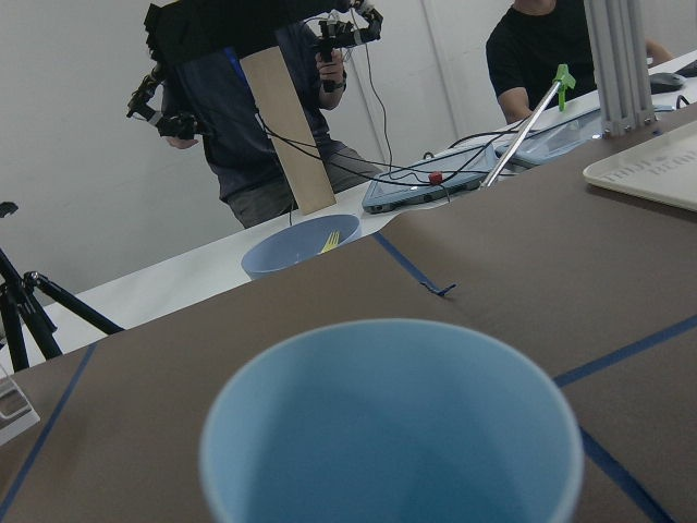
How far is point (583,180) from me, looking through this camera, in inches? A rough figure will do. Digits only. 24
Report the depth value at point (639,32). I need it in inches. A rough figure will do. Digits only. 26
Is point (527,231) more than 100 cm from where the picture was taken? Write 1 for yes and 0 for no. 0
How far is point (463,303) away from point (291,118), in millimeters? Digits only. 874
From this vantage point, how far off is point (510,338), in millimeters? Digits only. 389
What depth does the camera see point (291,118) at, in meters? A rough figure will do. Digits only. 1.20
